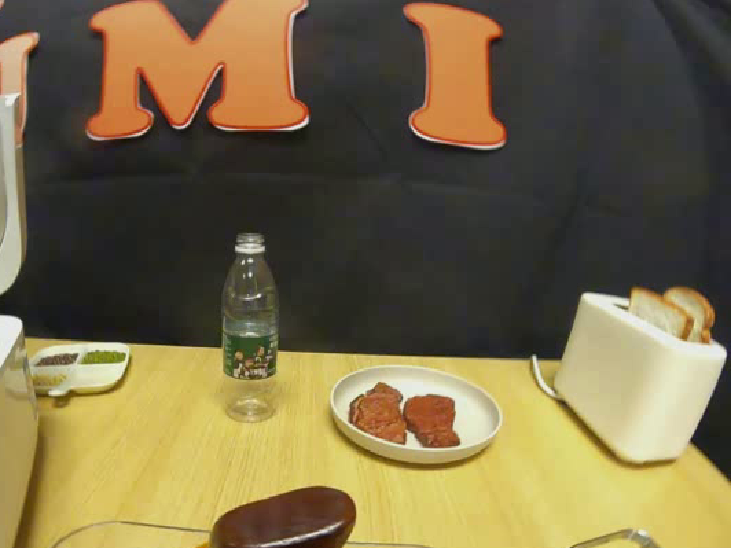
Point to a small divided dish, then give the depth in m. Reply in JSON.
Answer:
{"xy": [80, 366], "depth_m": 0.532}

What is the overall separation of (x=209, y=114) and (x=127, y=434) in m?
0.541

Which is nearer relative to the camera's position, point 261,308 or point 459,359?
point 261,308

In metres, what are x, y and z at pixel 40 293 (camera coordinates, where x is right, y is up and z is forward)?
(-0.599, -0.018, 0.659)

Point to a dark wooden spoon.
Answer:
(282, 541)

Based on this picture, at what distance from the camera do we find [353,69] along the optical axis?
630 millimetres

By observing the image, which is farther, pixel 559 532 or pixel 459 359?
pixel 459 359

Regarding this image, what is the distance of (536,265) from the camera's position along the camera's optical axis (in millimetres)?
745

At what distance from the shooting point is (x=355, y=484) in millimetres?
370

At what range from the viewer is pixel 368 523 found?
315 mm

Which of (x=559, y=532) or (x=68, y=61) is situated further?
(x=68, y=61)

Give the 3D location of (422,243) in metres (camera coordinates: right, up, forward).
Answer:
(0.094, 0.057, 0.715)

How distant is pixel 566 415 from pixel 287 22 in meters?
0.769

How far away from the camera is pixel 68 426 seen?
39.2cm

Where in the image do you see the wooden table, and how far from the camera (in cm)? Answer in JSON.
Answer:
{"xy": [179, 462], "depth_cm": 36.7}

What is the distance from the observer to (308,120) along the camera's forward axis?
0.644 meters

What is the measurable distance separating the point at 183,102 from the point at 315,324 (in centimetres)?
47.2

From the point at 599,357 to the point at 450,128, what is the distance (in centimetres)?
43.7

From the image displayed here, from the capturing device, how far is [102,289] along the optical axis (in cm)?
67.3

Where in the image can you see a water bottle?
(249, 324)

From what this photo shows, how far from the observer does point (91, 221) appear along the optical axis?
0.641m
